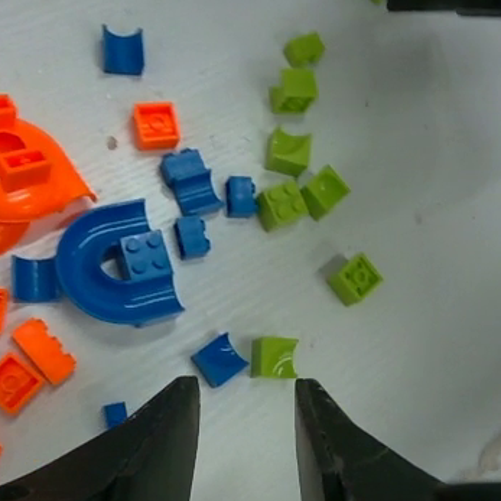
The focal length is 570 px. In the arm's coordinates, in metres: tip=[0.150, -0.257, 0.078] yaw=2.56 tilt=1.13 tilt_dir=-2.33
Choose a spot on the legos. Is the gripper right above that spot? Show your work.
Legos: pixel (137, 257)
Going straight down, the gripper lands at: (195, 409)
Gap right in the image ~ -0.027 m
Gap up in the image ~ 0.052 m
Image right, in the arm's axes = (cos(yaw), sin(yaw)) = (cos(2.56), sin(2.56)) = (-0.836, 0.549)
Image up, in the arm's axes = (-sin(yaw), cos(yaw)) = (-0.549, -0.836)
Move = gap right * image right + gap up * image up = -0.027 * (-0.836, 0.549) + 0.052 * (-0.549, -0.836) = (-0.006, -0.058) m
Target = tip + move = (0.150, -0.257) + (-0.006, -0.058) = (0.144, -0.315) m
Length of the move = sqrt((-0.006)**2 + (-0.058)**2) = 0.058 m
Lined up (within 0.02 m)? 0.058 >= 0.02, so no
